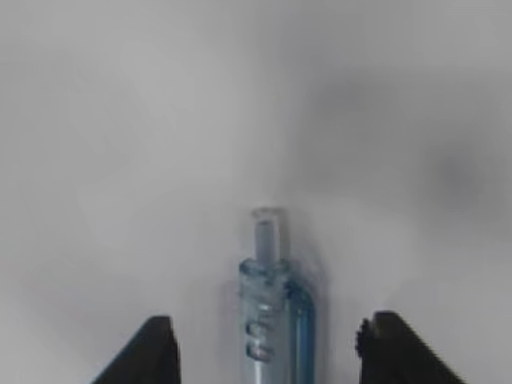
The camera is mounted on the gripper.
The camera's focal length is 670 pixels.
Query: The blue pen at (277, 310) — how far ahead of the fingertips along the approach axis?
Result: I'd say 1.3 cm.
